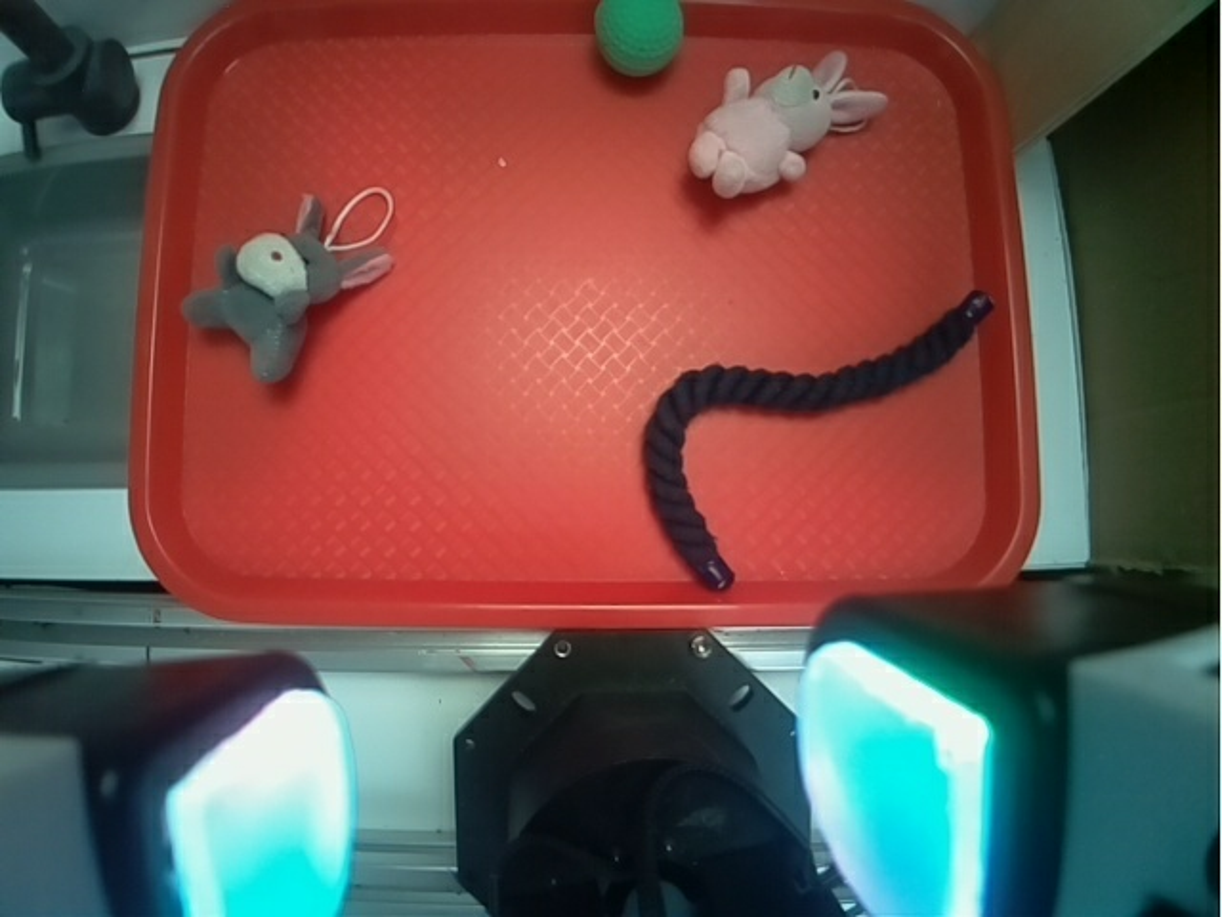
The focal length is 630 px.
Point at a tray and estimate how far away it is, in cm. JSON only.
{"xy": [480, 518], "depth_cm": 28.6}
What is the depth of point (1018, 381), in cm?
28.0
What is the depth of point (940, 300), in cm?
29.6
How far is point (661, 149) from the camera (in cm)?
29.9
